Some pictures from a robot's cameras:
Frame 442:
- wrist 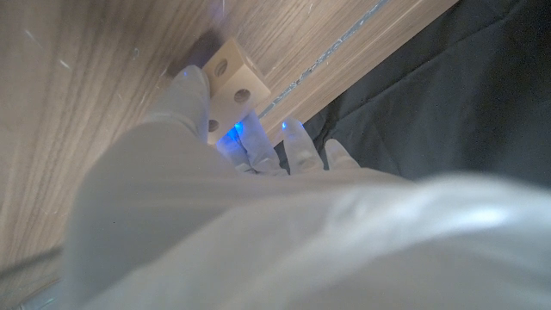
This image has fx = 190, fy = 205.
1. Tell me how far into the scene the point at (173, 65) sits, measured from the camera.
14.2 cm
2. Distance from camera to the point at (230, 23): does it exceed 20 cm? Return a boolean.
False
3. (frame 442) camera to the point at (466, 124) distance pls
41.4 cm
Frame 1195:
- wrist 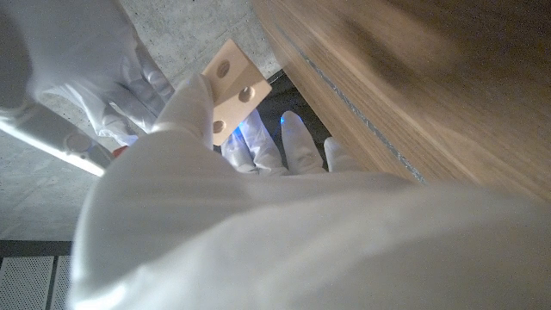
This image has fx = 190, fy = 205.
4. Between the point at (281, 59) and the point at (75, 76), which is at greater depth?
The point at (281, 59)
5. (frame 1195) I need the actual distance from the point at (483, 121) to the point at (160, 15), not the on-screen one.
74.6 cm
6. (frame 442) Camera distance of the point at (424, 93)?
43.8 cm
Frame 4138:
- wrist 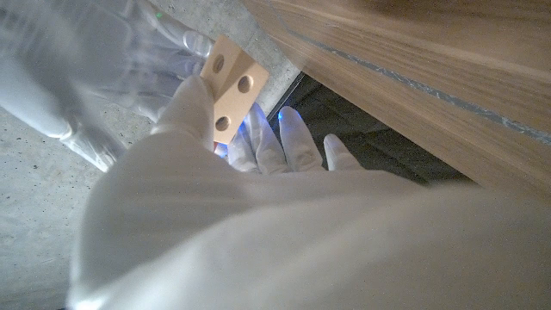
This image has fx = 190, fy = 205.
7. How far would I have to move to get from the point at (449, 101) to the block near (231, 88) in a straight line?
26.6 cm
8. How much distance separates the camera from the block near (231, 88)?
11.3 cm
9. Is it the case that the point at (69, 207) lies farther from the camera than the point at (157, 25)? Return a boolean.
True
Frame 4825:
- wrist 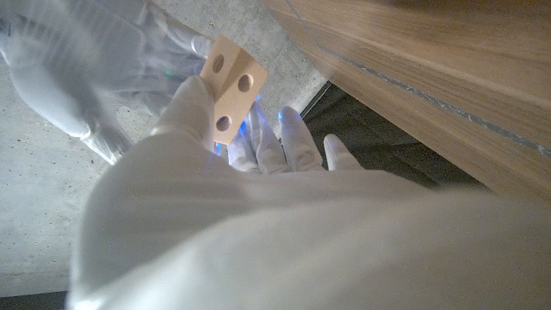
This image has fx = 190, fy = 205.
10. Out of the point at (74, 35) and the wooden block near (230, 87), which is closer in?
The wooden block near (230, 87)
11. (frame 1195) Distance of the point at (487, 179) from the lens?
14.8 cm
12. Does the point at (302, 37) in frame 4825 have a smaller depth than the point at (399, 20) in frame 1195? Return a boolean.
False
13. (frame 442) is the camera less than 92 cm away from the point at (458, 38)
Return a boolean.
True
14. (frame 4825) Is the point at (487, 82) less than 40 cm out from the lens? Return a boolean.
True
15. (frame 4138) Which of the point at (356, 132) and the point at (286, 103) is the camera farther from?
The point at (286, 103)
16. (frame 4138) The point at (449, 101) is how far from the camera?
23.0 cm
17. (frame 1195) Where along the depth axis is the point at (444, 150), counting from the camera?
17.4 cm
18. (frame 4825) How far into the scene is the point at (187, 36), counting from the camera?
17.8 cm
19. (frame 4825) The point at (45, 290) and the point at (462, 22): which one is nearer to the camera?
The point at (462, 22)
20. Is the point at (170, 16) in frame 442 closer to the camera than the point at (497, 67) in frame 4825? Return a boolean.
True
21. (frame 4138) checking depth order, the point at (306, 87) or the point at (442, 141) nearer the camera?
The point at (442, 141)
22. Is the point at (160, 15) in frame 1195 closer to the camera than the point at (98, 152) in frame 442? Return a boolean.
False
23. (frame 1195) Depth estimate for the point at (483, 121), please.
12.6 cm
